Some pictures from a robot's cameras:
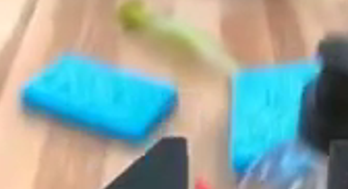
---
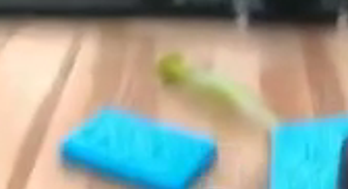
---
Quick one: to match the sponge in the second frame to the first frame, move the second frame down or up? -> up
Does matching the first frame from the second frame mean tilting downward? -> yes
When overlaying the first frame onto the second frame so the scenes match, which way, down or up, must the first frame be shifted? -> down
